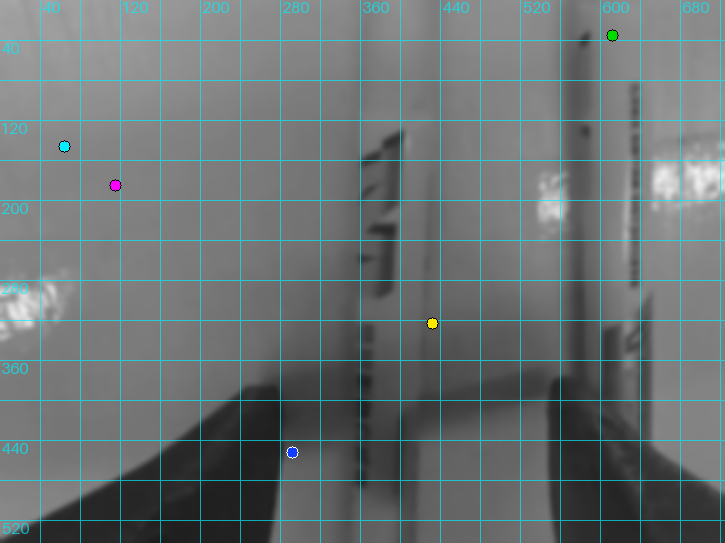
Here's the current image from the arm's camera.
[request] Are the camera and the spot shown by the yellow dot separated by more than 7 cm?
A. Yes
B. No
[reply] A. Yes
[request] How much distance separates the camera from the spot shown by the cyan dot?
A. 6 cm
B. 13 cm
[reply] B. 13 cm
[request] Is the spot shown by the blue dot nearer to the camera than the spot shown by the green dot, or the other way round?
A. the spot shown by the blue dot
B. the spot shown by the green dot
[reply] B. the spot shown by the green dot
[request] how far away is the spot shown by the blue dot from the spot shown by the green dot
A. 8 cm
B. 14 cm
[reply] A. 8 cm
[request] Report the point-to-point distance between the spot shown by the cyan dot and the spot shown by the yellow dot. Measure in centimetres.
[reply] 6 cm
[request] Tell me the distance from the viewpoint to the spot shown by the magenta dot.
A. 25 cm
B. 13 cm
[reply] B. 13 cm
